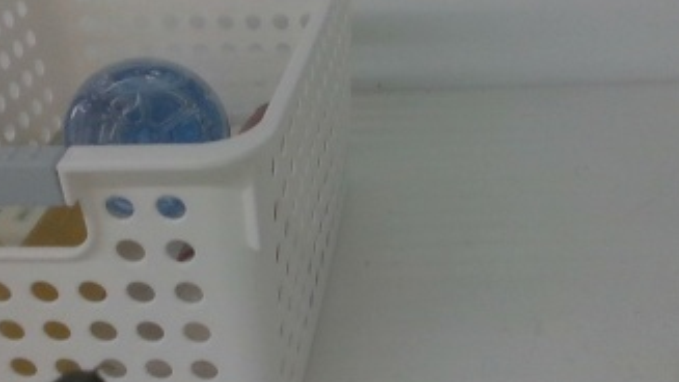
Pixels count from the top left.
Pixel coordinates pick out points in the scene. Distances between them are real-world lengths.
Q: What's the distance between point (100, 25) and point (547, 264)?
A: 10.5 in
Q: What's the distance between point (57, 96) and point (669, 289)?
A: 13.1 in
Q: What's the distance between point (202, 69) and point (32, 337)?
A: 10.0 in
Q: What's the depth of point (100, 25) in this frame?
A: 20.1 in
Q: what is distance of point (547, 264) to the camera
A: 17.6 in
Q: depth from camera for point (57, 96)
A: 20.5 in
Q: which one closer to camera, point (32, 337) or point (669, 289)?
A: point (32, 337)
